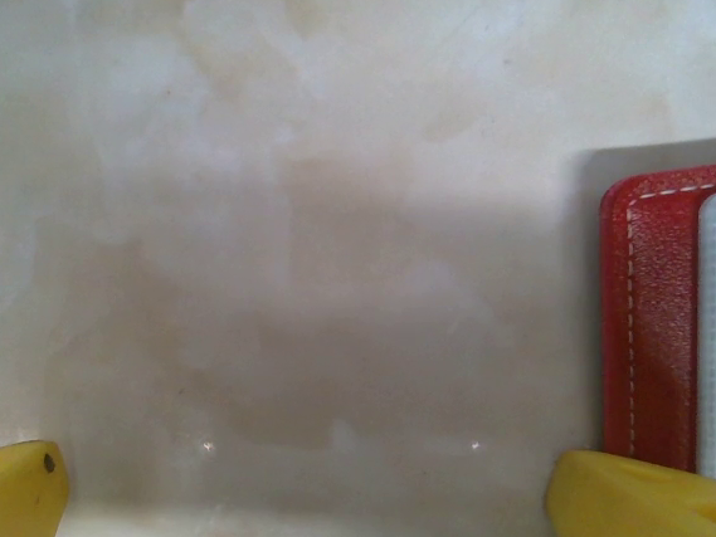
<question>How far left or right should I steer the arm to line up with the red wallet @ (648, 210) in mm? A rough figure will do.</question>
<answer>Right 54 millimetres.</answer>
<question>How far forward, along the gripper's axis, is the red wallet from the tips of the jaws in mm? A rough figure will do.</question>
<answer>7 millimetres.</answer>
<question>Looking at the wrist feed, should the fingers be moved up or down to point at the red wallet?</question>
<answer>Up.</answer>
